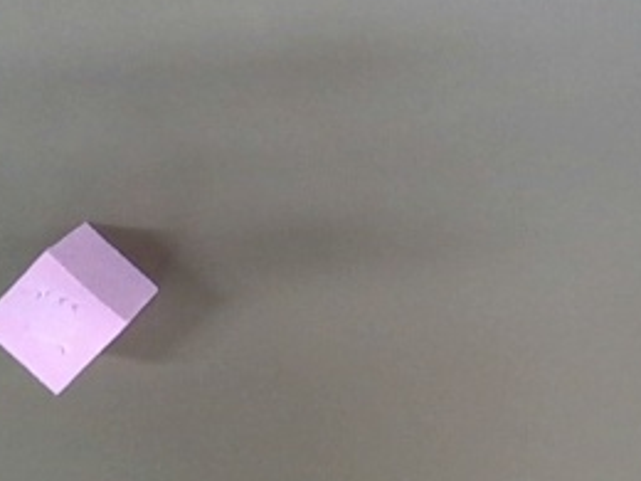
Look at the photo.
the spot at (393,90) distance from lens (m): 0.55
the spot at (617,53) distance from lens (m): 0.53
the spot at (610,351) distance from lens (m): 0.58
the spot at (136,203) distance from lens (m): 0.59
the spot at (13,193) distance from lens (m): 0.60
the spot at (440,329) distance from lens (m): 0.59
